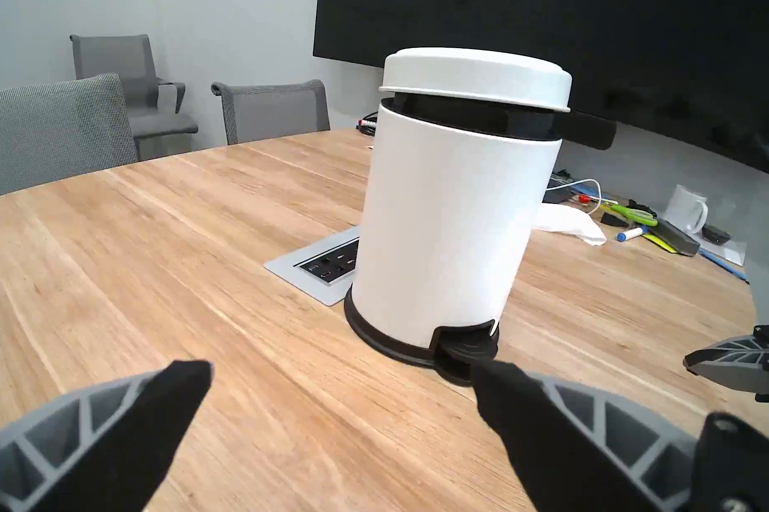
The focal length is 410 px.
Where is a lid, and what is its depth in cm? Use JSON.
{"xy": [446, 72], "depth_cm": 29.4}
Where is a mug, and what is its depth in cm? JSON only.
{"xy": [688, 210], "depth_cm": 85.9}
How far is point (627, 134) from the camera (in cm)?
99.4
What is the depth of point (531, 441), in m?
0.083
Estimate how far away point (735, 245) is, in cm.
85.8
